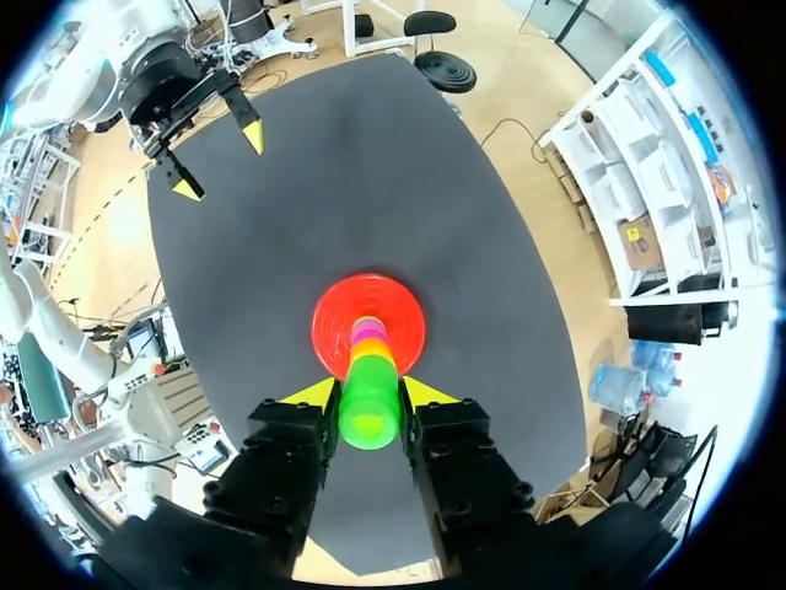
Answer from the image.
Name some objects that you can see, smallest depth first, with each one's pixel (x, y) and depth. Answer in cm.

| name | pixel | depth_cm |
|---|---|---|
| red plate | [383, 298] | 37.9 |
| cardboard box | [588, 223] | 112.1 |
| cardboard box | [568, 182] | 115.2 |
| cardboard box | [552, 156] | 118.2 |

